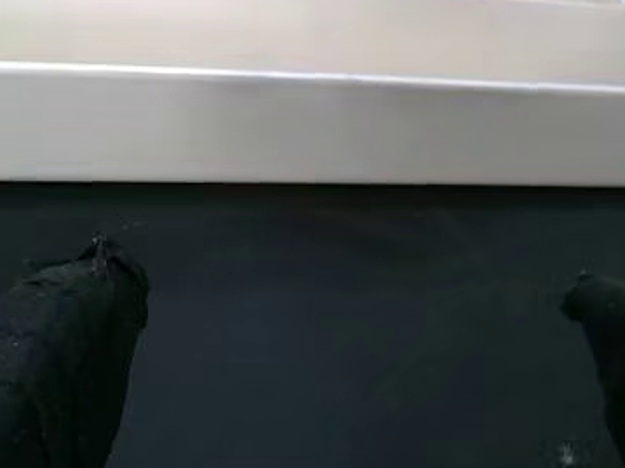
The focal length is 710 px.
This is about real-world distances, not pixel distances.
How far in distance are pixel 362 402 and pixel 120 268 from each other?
0.197 ft

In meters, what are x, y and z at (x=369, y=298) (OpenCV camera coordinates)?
(0.013, 0.014, 0.157)

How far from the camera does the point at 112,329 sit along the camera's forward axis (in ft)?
0.288

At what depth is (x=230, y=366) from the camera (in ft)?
0.432

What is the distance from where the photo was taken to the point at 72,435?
0.245 ft

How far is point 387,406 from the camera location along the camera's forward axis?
13.8 cm

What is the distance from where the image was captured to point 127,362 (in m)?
0.097

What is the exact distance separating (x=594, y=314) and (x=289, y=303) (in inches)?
2.72

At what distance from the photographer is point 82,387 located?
0.253 feet

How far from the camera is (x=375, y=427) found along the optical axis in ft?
0.439

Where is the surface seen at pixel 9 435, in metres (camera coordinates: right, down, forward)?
(-0.026, 0.017, 0.062)

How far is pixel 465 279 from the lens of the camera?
0.164 meters

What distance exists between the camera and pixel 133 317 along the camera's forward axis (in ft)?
0.324

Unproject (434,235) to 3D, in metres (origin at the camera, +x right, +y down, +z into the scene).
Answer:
(0.029, 0.000, 0.172)
